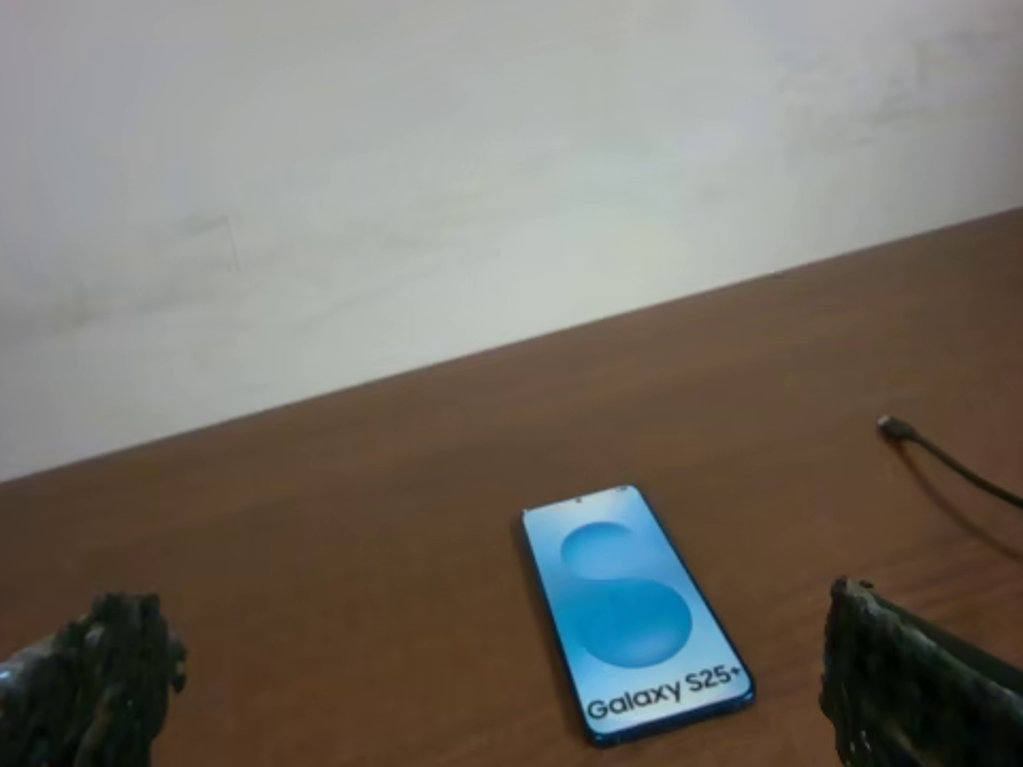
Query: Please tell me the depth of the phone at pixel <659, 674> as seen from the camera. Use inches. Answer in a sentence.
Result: The depth of the phone at pixel <659, 674> is 12.1 in.
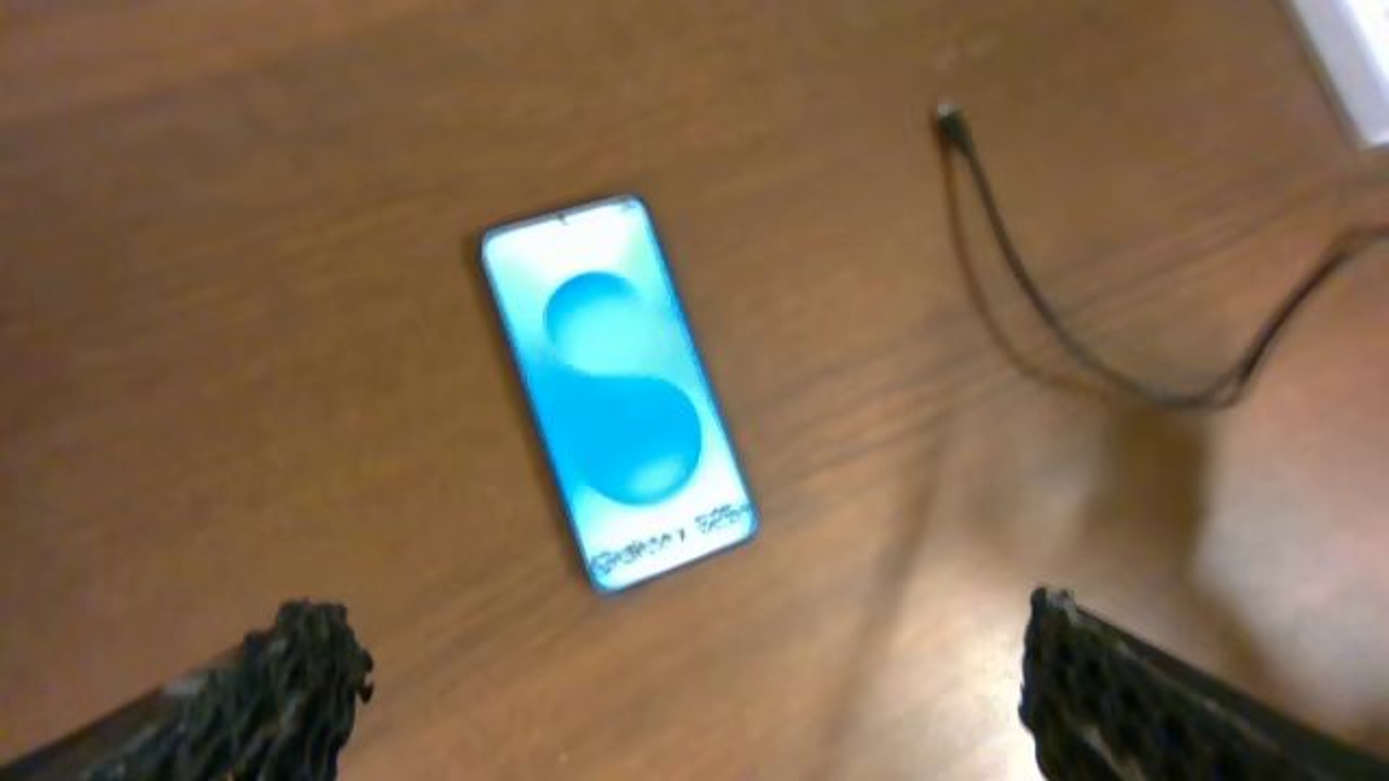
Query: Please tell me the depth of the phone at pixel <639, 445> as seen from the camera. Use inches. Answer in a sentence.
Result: The depth of the phone at pixel <639, 445> is 11.8 in.
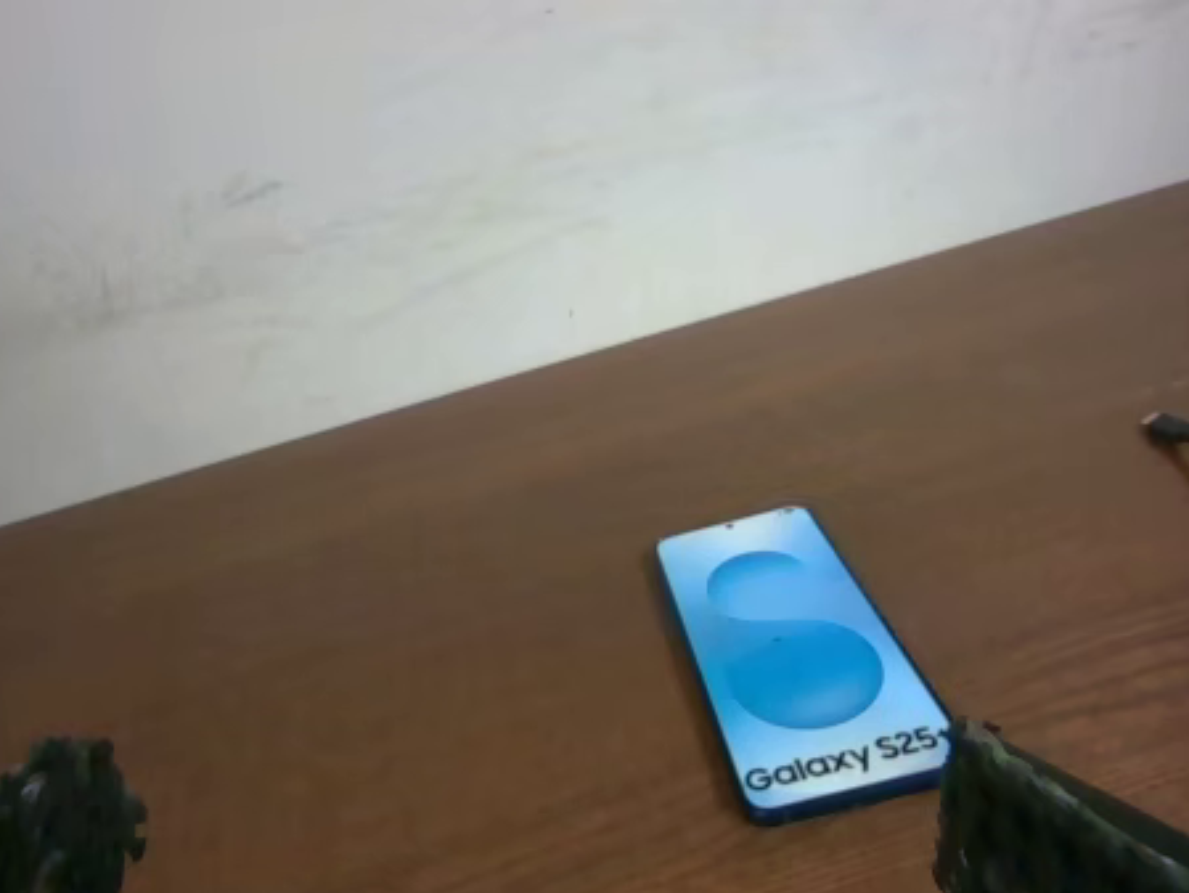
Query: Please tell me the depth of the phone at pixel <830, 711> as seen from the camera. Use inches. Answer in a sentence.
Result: The depth of the phone at pixel <830, 711> is 11.9 in.
